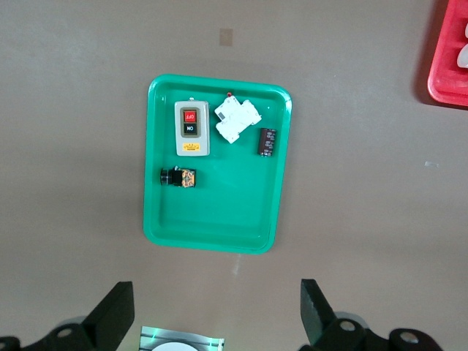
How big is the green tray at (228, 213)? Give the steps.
Physical size ~ 33.0 cm
Opposite edges: (206, 248), (222, 79)
Size in the image = sqrt((222 - 206)**2 + (248 - 79)**2) = 170 px
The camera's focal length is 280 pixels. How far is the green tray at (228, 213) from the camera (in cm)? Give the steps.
Distance from the camera = focal length * physical size / size in the image = 280 * 33.0 / 170 = 54.4 cm
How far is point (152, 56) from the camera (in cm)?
52.2
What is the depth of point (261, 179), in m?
0.572
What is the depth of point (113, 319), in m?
0.125
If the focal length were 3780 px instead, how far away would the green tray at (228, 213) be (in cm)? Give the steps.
Distance from the camera = focal length * physical size / size in the image = 3780 * 33.0 / 170 = 733.8 cm
